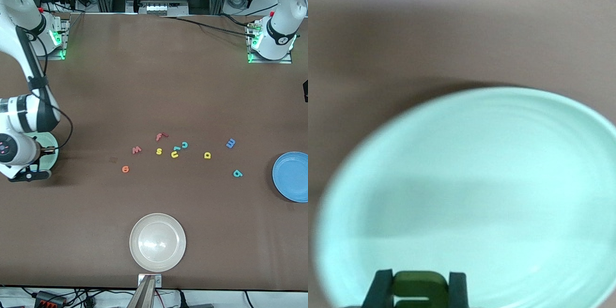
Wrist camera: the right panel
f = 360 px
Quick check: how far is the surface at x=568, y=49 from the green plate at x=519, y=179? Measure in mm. 80 millimetres.
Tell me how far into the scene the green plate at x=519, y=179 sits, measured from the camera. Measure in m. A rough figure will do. 0.23 metres.
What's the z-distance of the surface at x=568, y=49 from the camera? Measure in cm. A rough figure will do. 20 centimetres.
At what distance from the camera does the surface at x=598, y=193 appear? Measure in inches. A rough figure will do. 9 inches.
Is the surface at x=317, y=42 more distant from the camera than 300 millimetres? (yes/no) No.
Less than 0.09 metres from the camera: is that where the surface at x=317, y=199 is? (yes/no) No.
